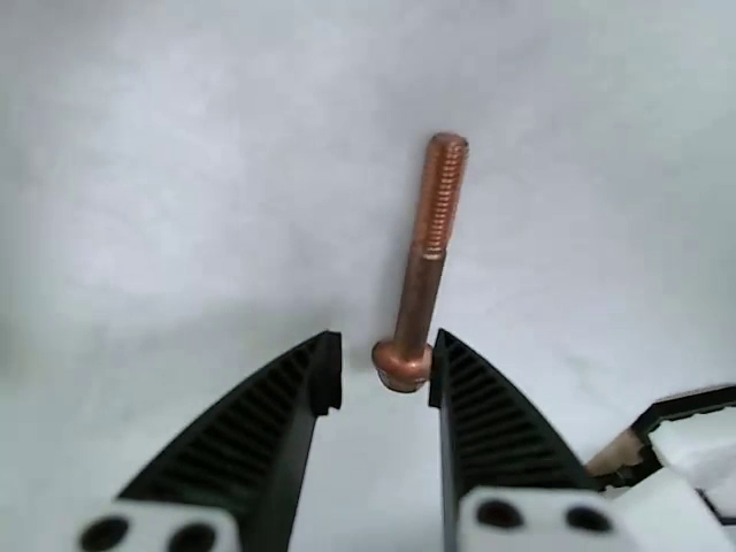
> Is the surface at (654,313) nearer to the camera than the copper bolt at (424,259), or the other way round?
The copper bolt at (424,259)
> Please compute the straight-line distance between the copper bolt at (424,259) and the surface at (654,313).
Approximately 10.0 centimetres
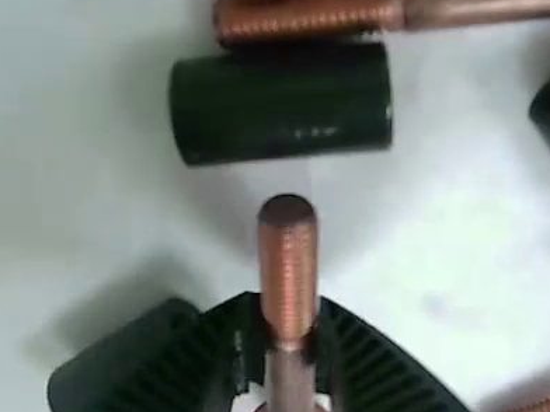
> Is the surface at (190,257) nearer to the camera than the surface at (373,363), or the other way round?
The surface at (373,363)
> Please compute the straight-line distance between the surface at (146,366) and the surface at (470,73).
Approximately 7.3 centimetres
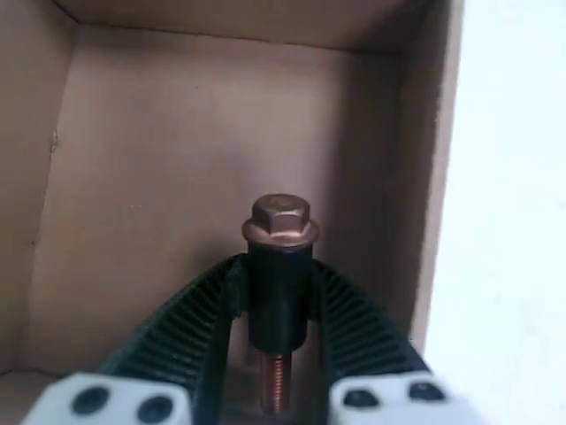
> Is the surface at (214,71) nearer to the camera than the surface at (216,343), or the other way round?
The surface at (216,343)
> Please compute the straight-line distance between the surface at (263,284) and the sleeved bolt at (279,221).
Approximately 2.2 centimetres
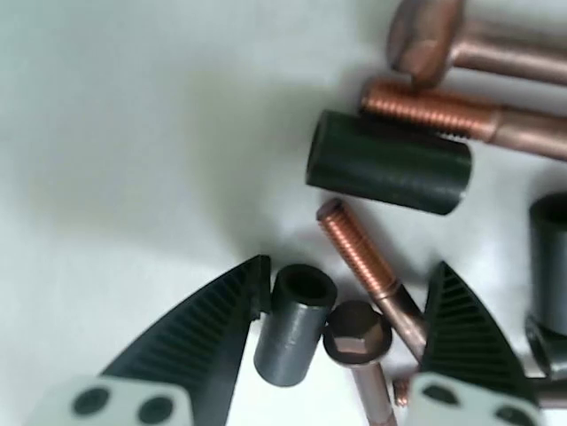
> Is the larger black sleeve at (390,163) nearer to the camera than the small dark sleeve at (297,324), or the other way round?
The larger black sleeve
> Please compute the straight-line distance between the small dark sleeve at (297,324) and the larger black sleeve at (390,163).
Approximately 5.7 centimetres
